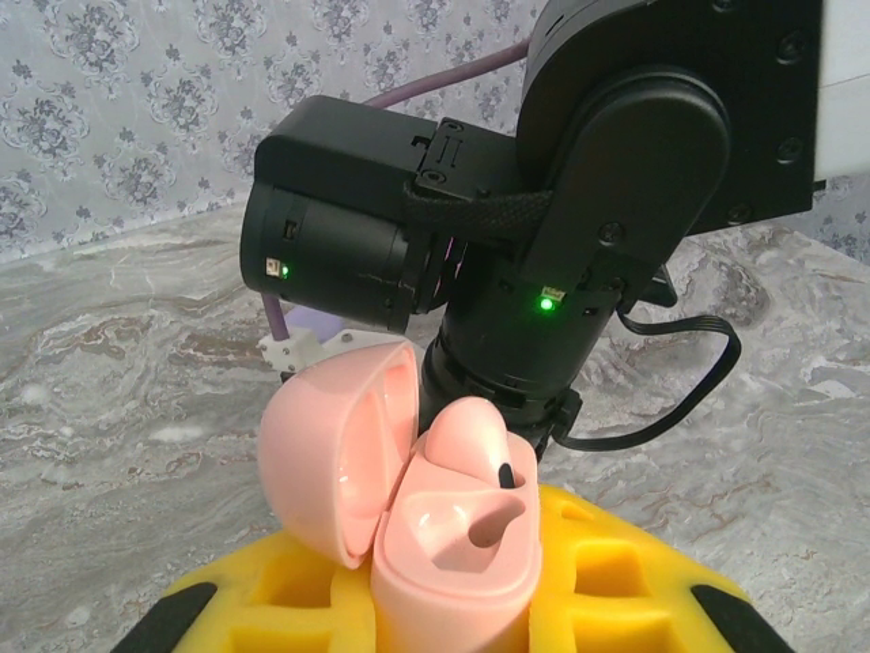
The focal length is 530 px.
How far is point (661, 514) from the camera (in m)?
0.335
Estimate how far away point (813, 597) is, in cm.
30.3
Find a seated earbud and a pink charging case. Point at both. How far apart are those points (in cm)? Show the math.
Seated earbud: at (466, 441), depth: about 7.8 cm
Pink charging case: at (355, 489), depth: about 6.7 cm
Offset across the image: about 1.5 cm
Depth offset = 7.8 - 6.7 = 1.1 cm
Total distance = sqrt(offset across the image^2 + depth offset^2) = sqrt(1.5^2 + 1.1^2) = 1.9 cm
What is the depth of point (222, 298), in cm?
45.5
